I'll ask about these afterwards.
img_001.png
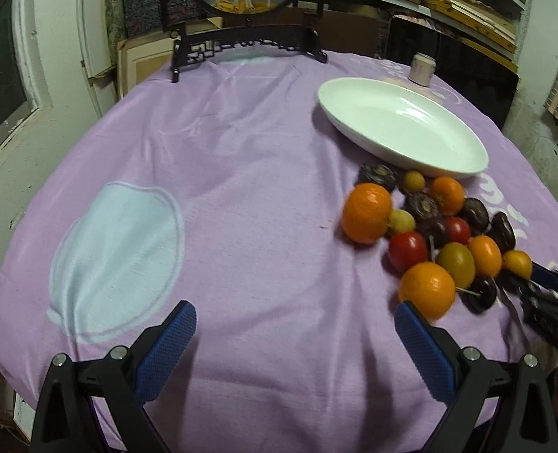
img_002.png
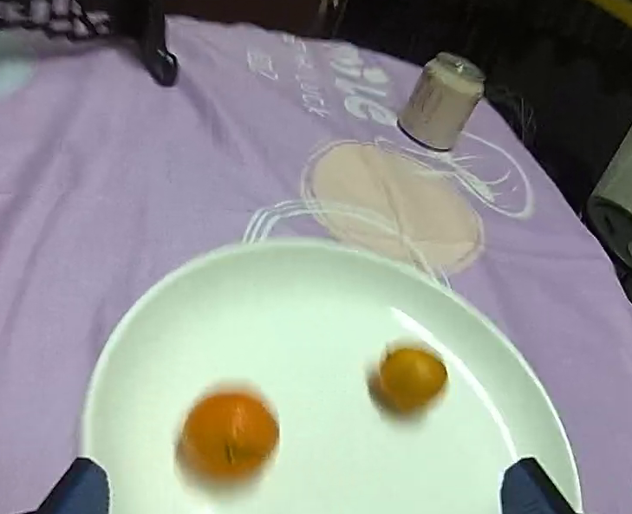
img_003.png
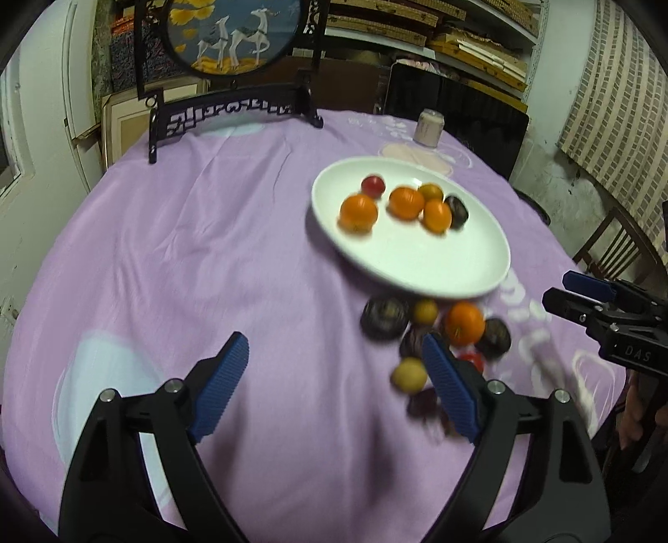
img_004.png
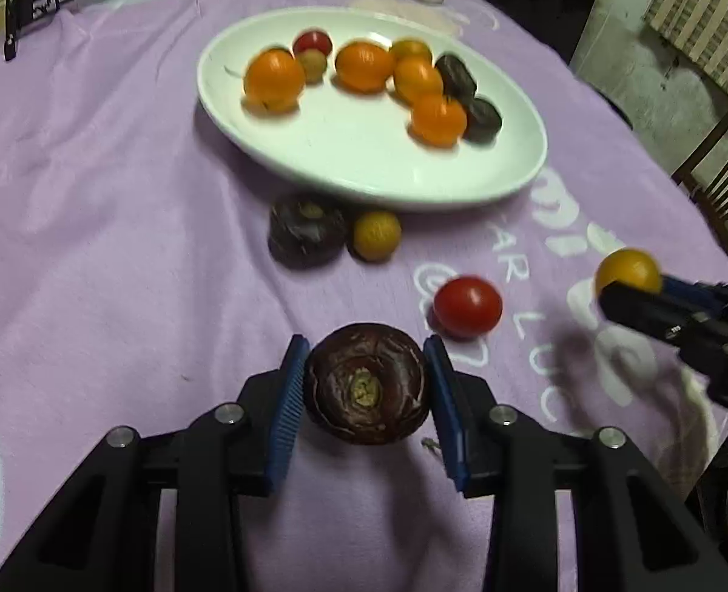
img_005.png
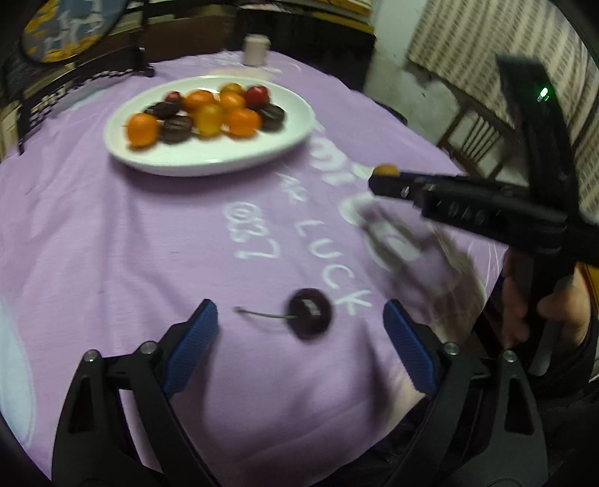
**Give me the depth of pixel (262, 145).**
237 millimetres

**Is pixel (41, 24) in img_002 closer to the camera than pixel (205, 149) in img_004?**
no

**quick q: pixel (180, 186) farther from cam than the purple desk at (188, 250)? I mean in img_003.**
yes

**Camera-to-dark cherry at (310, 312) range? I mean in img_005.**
126 millimetres

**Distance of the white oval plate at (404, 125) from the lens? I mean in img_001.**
308 millimetres

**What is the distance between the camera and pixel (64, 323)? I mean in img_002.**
254 millimetres

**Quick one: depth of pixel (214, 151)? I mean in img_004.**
198 millimetres

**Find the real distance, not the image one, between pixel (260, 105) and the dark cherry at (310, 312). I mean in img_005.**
240 millimetres

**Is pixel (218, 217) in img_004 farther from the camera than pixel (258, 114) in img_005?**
no

